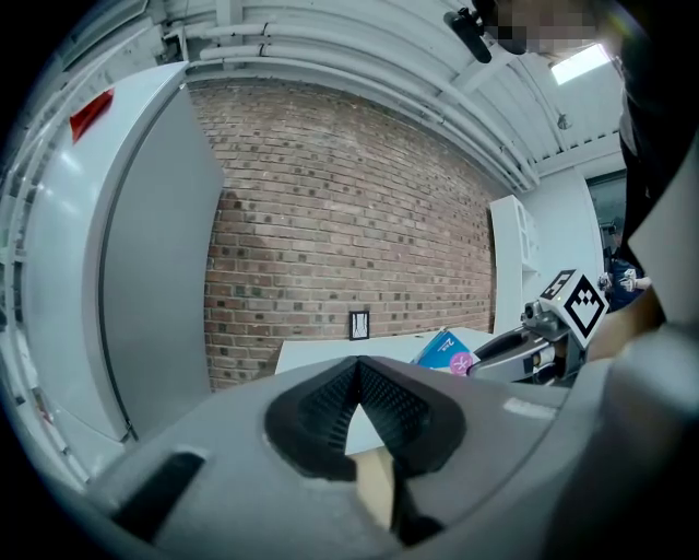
(1) How far from the camera would you say the surface at 244,200 is in centimetres? Just the number.
Solution: 68.3
(2) What's the length of the vector from the surface at 239,349 to the box at pixel 447,353 in centimetres? Just the number.
Solution: 84.1
(3) Quick one: depth of the box at pixel 447,353 in centimetres? Just the number.
Solution: 17.8
(4) The surface at 280,251 is how far from the camera in centimetres? Just the number.
Solution: 74.0
(5) Nearer to camera: the surface at 315,347, or the surface at 281,387?
Solution: surface at 281,387
(6) what depth is the surface at 277,143 at
[centimetres] Just the number.
Solution: 73.6
